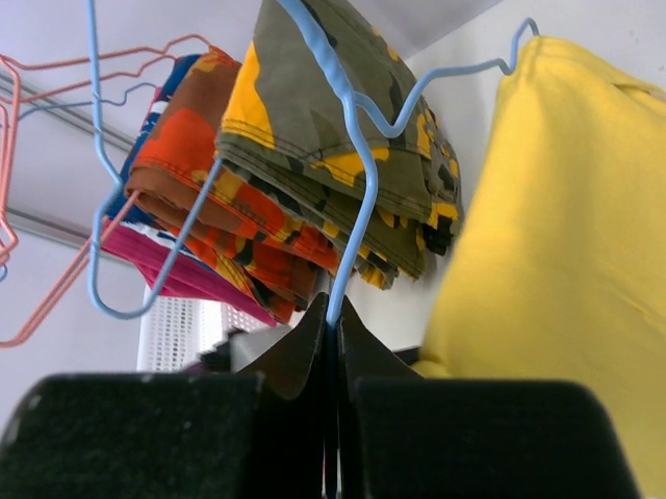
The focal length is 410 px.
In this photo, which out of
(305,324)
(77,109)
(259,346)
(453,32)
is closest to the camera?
(305,324)

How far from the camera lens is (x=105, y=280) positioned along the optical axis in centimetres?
85.9

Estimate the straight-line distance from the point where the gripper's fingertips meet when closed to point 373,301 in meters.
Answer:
0.384

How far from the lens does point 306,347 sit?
9.3 cm

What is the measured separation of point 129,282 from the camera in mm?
894

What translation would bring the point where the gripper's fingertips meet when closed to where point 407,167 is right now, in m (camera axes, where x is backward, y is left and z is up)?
(-0.234, -0.067, 0.097)

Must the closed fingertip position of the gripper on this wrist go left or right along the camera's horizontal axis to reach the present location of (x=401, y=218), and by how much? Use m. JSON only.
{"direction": "right", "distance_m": 0.066}

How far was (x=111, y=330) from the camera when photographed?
0.845m

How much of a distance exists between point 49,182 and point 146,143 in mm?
593

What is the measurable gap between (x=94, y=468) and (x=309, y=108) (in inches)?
12.28

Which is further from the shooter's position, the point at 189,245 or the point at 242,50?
the point at 242,50

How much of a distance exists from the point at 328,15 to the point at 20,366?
0.783 meters

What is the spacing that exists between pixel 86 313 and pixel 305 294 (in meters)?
0.563

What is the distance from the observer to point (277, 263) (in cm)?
47.8

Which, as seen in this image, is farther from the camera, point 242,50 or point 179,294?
point 242,50

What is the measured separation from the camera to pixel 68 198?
837 mm

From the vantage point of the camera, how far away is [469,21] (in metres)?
0.592

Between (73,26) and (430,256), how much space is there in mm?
700

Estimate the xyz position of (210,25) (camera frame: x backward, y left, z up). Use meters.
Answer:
(-0.657, 0.207, 0.370)

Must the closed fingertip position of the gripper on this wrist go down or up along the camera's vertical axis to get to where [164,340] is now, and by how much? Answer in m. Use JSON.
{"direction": "down", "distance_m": 0.152}

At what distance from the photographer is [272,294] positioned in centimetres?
48.9

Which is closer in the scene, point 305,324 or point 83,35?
point 305,324

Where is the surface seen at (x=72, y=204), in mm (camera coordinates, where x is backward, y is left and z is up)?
(-834, 549, 100)

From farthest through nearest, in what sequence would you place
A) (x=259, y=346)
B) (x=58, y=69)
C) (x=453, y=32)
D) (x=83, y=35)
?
(x=58, y=69), (x=83, y=35), (x=453, y=32), (x=259, y=346)

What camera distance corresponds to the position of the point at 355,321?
0.114 metres

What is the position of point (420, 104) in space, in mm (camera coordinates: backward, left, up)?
(-448, -92, 164)

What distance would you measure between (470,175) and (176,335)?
61.9cm
